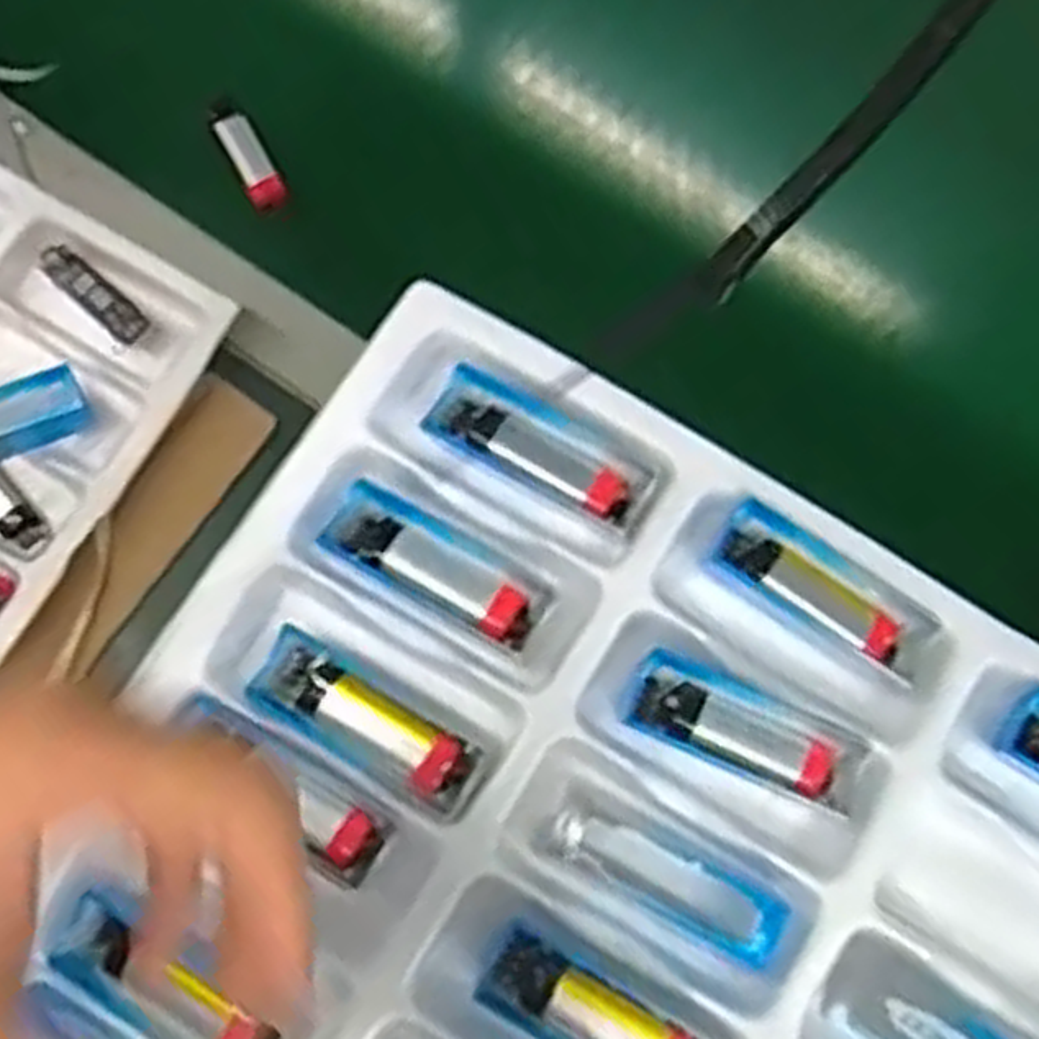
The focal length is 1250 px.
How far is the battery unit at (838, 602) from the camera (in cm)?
43.4
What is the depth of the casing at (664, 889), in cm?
39.8
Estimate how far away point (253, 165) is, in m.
0.628
